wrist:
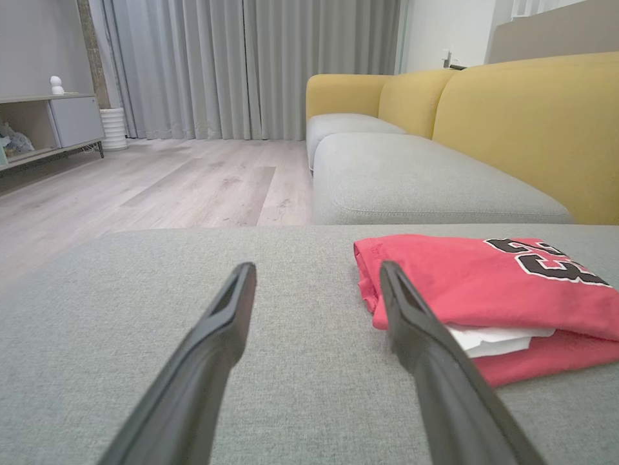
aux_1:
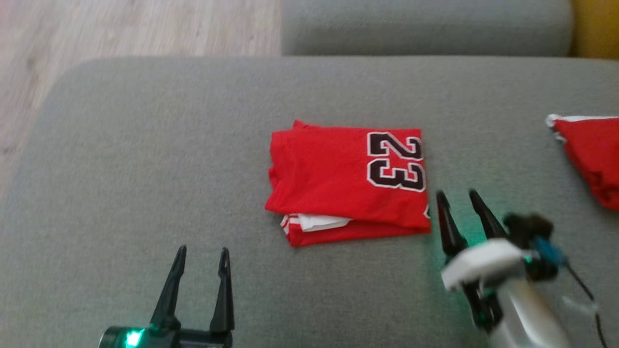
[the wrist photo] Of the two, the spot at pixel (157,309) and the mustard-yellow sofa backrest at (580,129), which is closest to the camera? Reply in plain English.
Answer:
The nearer one is the spot at pixel (157,309).
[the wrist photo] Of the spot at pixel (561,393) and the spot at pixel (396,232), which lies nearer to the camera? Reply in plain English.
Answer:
The nearer one is the spot at pixel (561,393).
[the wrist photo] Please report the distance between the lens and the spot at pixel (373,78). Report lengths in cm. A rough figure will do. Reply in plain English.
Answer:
Roughly 263 cm.
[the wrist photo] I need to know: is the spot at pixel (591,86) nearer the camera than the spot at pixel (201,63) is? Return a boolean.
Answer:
True
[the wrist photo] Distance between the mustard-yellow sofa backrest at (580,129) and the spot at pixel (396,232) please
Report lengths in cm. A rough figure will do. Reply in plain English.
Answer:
Around 64 cm, point to point.
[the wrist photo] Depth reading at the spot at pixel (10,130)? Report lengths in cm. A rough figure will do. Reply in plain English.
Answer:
The spot at pixel (10,130) sits about 197 cm away.
